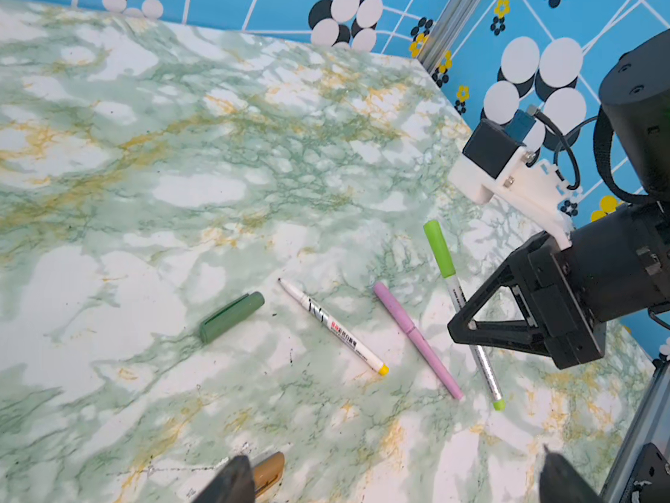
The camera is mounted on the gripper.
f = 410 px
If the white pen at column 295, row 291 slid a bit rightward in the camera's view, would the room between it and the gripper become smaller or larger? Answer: Smaller.
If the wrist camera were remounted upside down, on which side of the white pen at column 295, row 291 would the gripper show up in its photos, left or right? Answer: Left.
